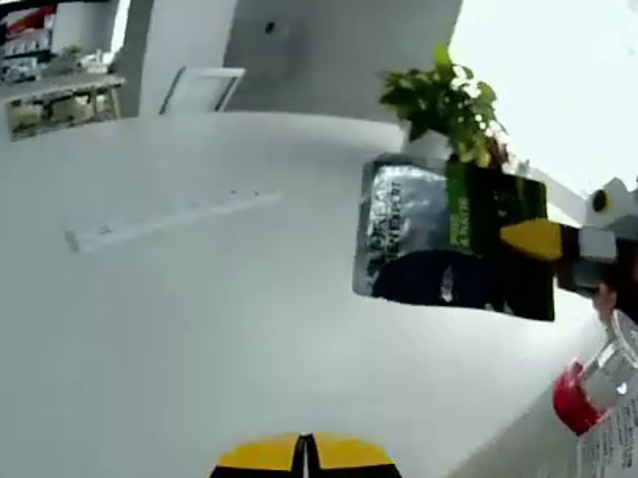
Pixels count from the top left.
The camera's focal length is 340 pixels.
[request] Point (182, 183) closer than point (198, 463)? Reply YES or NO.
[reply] NO
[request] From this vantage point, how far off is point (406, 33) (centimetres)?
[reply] 203 centimeters
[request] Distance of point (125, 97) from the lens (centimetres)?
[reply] 218 centimeters
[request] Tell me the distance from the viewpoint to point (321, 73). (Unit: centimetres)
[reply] 248 centimeters
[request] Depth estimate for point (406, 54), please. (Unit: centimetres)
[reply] 208 centimeters
